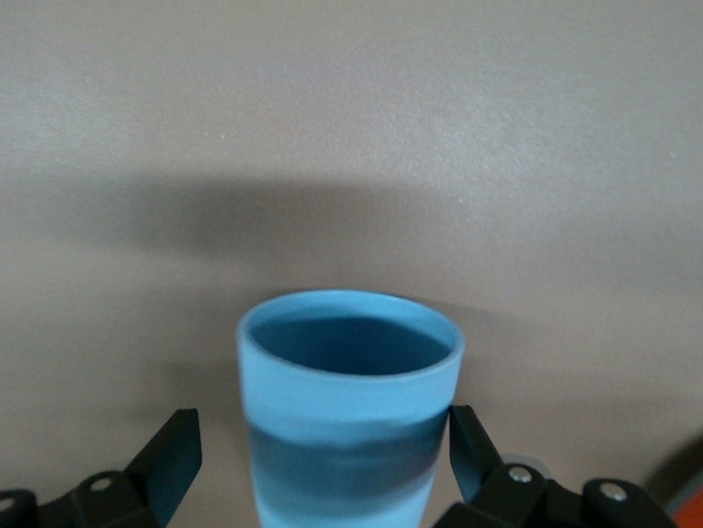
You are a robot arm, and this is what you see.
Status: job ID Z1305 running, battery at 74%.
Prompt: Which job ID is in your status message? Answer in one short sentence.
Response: The job ID is Z1305.

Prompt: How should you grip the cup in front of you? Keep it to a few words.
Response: Gently, by its sides, keeping it upright.

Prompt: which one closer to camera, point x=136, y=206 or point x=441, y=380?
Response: point x=441, y=380

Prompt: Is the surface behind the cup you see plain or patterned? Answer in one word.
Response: Plain

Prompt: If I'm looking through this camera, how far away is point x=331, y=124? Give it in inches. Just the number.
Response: 6.5

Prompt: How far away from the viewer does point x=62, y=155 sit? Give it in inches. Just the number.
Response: 6.7

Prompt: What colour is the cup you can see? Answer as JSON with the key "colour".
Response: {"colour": "blue"}

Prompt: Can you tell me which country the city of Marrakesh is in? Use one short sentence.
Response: Marrakesh is in Morocco.

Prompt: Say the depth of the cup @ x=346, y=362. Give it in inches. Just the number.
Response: 7.1

